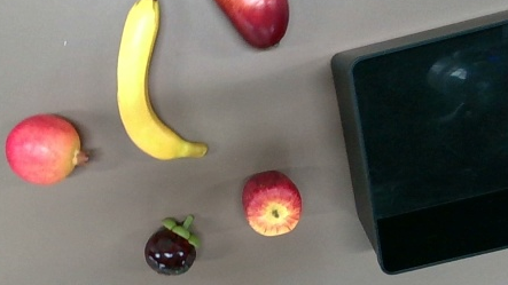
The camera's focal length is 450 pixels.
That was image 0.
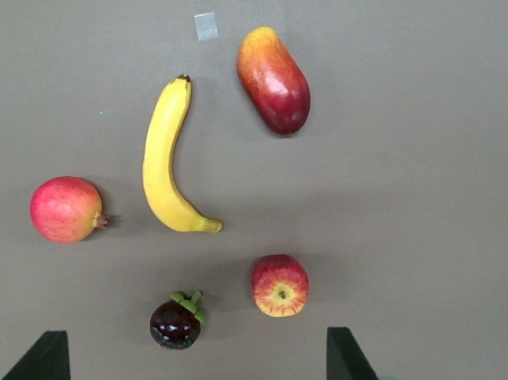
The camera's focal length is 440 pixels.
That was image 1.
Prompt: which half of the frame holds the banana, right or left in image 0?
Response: left

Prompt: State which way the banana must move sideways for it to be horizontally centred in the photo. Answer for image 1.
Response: right

